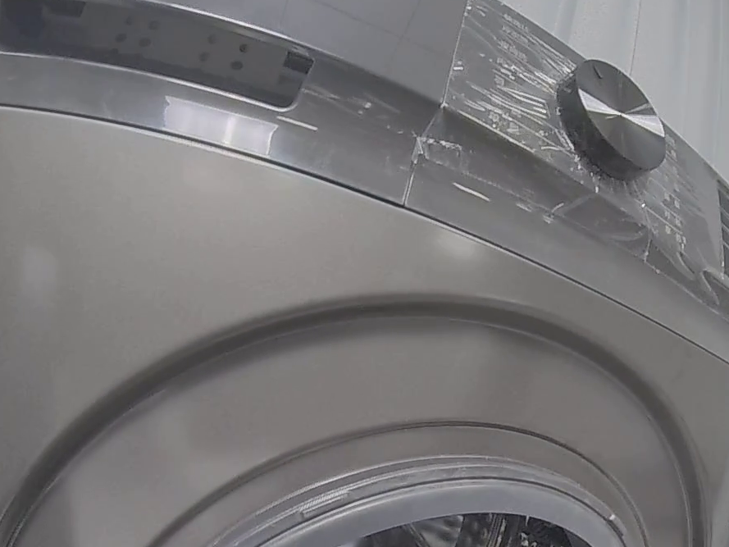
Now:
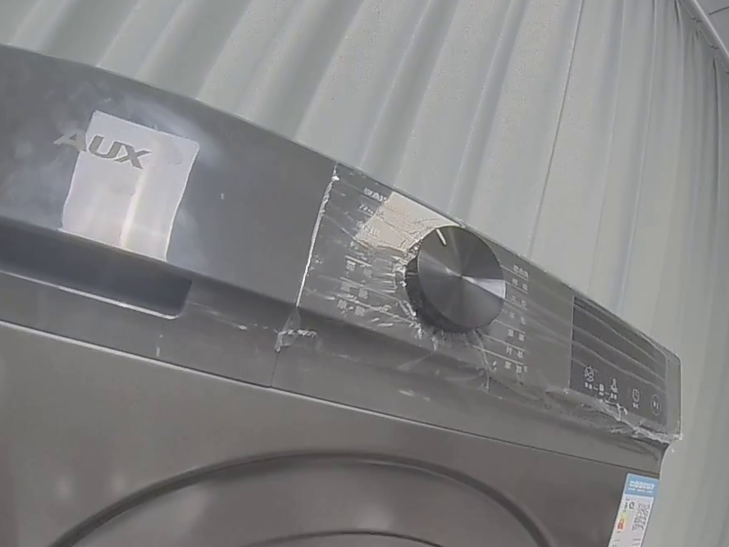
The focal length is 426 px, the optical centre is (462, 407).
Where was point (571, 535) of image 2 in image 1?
[714, 457]
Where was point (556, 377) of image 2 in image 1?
[711, 258]
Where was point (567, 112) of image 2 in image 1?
[641, 55]
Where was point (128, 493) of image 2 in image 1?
[200, 339]
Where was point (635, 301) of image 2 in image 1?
hidden
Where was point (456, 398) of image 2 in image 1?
[615, 259]
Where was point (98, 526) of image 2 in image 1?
[154, 389]
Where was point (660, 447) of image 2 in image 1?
out of view
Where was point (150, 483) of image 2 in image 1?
[232, 326]
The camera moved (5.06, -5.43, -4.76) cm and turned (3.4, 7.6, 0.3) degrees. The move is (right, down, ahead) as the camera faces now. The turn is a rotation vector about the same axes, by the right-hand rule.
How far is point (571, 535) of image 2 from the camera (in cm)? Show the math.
In image 1: (714, 457)
Lens distortion: too large to triangulate
Depth by eye ≈ 33.7 cm
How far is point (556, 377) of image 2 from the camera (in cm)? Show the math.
In image 1: (711, 258)
Lens distortion: too large to triangulate
Depth by eye ≈ 29.2 cm
